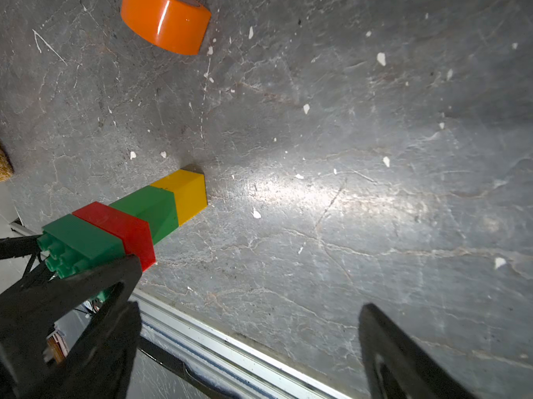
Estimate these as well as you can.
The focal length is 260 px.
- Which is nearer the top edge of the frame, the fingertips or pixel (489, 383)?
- The fingertips.
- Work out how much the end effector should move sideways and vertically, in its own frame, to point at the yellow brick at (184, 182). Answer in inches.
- Left by 2.5 inches, then down by 1.1 inches.
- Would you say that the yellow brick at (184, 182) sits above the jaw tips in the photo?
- Yes.
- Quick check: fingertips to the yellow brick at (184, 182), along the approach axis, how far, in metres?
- 0.140 metres.
